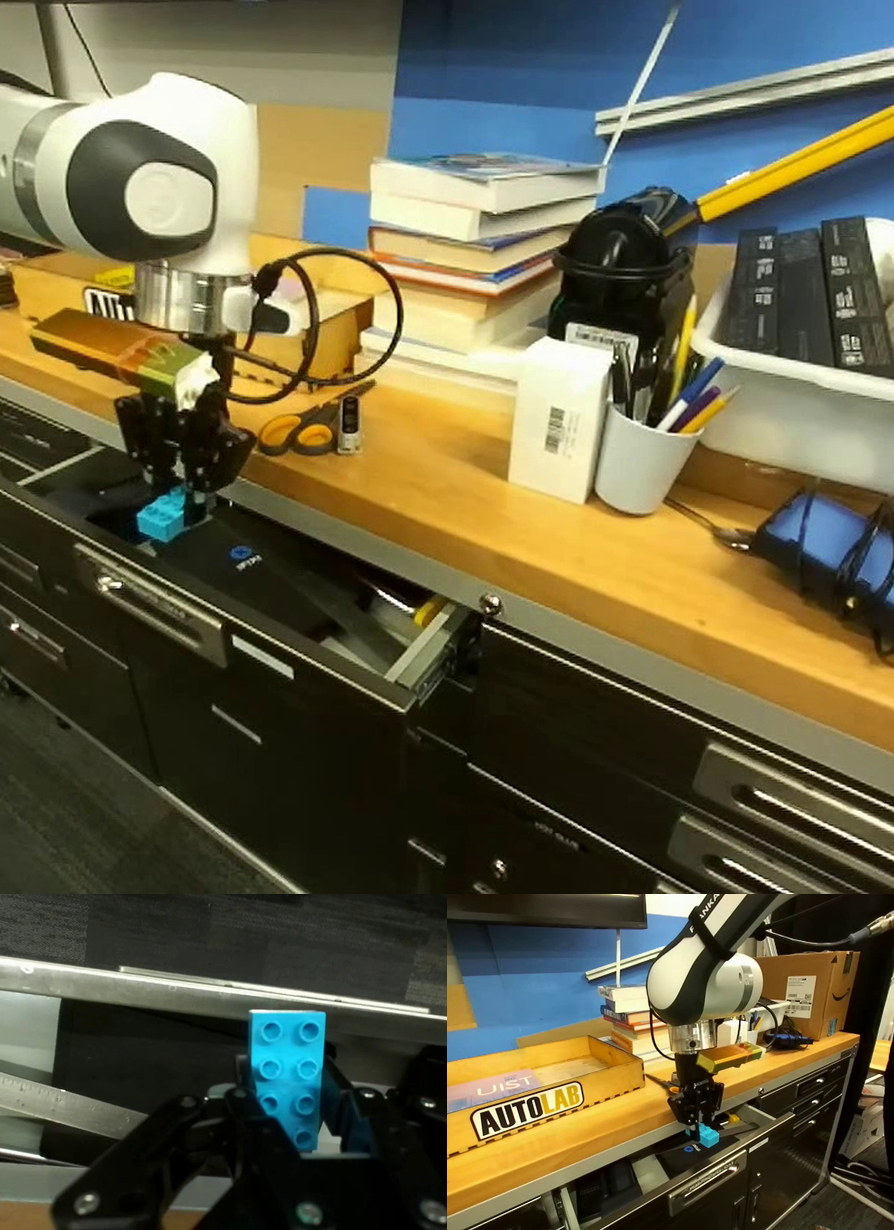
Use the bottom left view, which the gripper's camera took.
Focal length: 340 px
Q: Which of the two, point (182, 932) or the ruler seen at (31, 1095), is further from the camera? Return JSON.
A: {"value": "point (182, 932)"}
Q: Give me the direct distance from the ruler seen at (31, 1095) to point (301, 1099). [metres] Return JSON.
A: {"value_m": 0.213}
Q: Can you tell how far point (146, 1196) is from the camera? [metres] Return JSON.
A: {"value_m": 0.081}
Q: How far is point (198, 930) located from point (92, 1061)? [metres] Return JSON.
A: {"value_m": 0.851}
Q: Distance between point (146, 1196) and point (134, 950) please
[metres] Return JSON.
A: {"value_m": 1.033}
